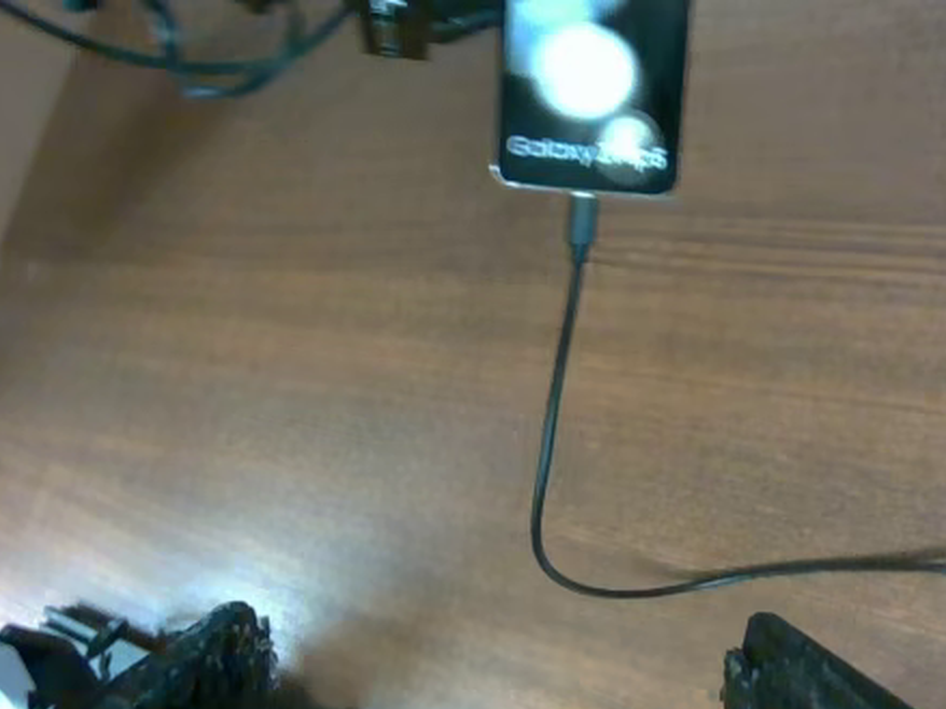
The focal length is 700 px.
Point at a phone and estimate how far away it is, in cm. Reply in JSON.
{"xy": [593, 52], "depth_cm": 26.1}
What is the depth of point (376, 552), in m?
0.473
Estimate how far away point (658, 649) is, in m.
0.376
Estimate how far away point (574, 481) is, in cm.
42.5
